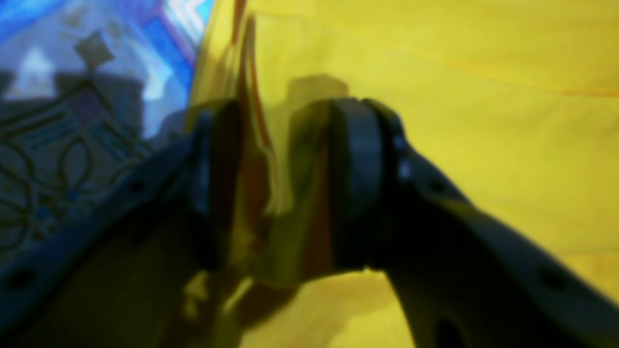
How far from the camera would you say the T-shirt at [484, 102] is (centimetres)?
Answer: It's 13.1 centimetres away.
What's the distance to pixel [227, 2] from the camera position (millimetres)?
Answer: About 107 millimetres from the camera.
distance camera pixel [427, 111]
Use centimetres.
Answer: It's about 12.7 centimetres away.
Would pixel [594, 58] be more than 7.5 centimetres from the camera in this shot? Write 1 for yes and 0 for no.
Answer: 1
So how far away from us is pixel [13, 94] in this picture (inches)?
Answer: It's 3.9 inches away.
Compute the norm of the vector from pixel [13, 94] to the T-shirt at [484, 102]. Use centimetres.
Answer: ~13.6 centimetres
